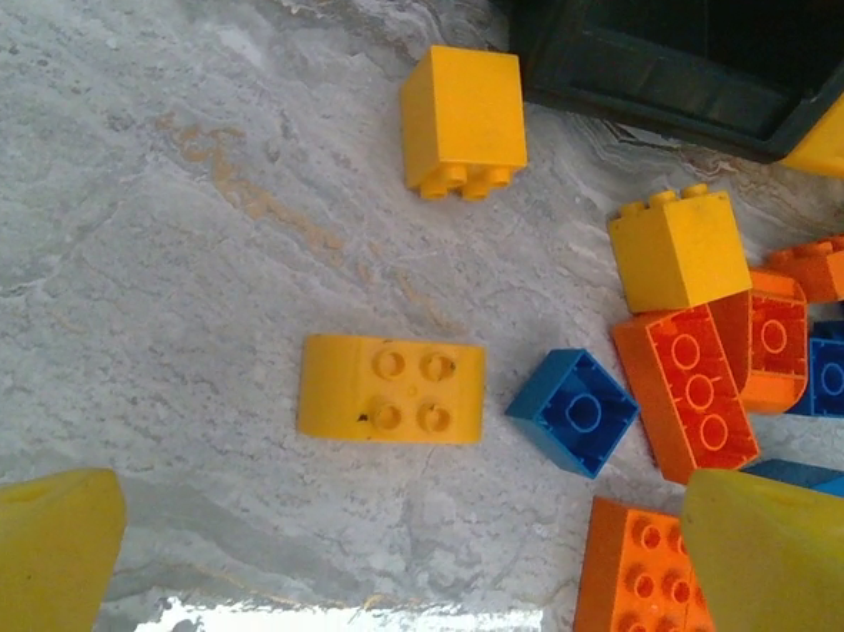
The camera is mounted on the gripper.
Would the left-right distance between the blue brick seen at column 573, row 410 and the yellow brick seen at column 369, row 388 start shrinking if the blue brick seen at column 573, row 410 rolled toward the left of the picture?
yes
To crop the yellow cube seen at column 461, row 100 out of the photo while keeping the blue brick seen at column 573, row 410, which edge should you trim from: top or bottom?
top
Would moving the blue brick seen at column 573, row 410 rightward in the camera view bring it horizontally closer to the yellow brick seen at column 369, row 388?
no
